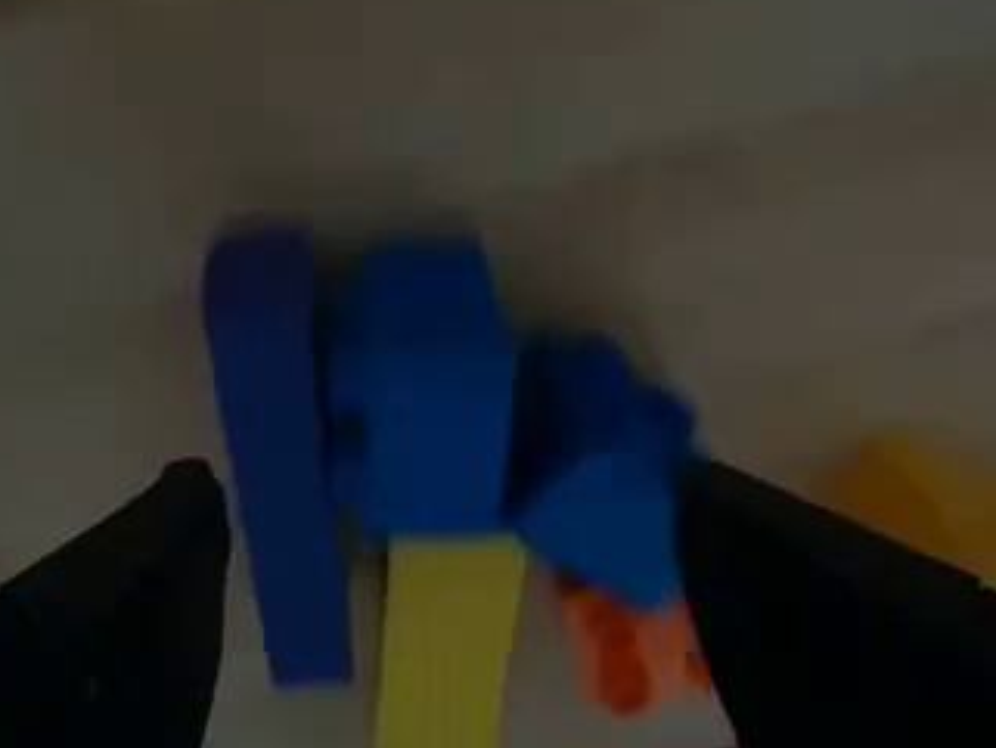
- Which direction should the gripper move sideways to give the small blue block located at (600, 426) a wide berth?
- Left
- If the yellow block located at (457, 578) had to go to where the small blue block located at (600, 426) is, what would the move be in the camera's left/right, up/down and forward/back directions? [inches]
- 0.7 inches to the right, 1.1 inches up, 1.0 inches back
